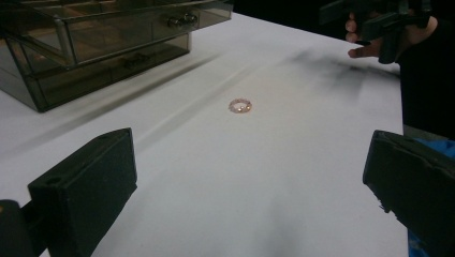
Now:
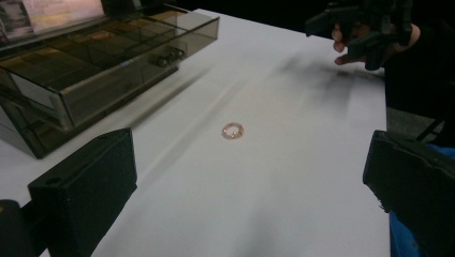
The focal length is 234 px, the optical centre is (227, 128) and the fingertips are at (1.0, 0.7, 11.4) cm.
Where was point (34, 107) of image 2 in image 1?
[39, 45]
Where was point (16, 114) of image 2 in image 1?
[22, 58]
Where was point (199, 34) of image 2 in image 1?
[211, 13]
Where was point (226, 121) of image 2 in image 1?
[234, 97]
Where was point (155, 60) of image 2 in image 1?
[166, 20]
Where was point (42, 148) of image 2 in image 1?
[45, 101]
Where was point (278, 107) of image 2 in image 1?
[287, 90]
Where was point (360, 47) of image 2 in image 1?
[375, 27]
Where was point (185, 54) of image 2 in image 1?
[197, 21]
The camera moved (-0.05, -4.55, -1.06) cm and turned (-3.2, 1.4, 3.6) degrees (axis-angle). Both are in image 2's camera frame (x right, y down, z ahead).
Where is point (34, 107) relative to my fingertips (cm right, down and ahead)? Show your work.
In image 1: (39, 45)
Lens distortion: small
Corrected for the turn = (39, 45) rotated by (3.2, -1.4, -3.6) degrees = (20, 41)
Disparity in y = 41 - 107 = -66 px
Pixels from centre = 41 - 128 = -87 px
Depth = (focal length × move down - pixels from centre × move ahead) / disparity = (234 × (-4.55) - (-87) × (-1.06)) / (-66) = (-1064.7 - 92.22) / (-66) = -1156.92 / (-66) = 17.5 cm
Right of the camera ≈ -14.6 cm
Down from the camera ≈ -1.6 cm
Offset = (right, down, depth) - fingertips = (-14.6, -1.6, 17.5) - (1.0, 0.7, 11.4) = (-15.6, -2.3, 6.1) cm
If I closed now, would that point be between the fingertips? no
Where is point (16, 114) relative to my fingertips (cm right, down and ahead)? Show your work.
In image 1: (22, 58)
Lens distortion: small
Corrected for the turn = (22, 58) rotated by (3.2, -1.4, -3.6) degrees = (3, 56)
Disparity in y = 56 - 114 = -58 px
Pixels from centre = 56 - 128 = -72 px
Depth = (focal length × move down - pixels from centre × move ahead) / disparity = (234 × (-4.55) - (-72) × (-1.06)) / (-58) = (-1064.7 - 76.32) / (-58) = -1141.02 / (-58) = 19.7 cm
Right of the camera ≈ -18.0 cm
Down from the camera ≈ -1.3 cm
Offset = (right, down, depth) - fingertips = (-18.0, -1.3, 19.7) - (1.0, 0.7, 11.4) = (-19.0, -2.0, 8.3) cm
If I closed now, would that point be between the fingertips? no
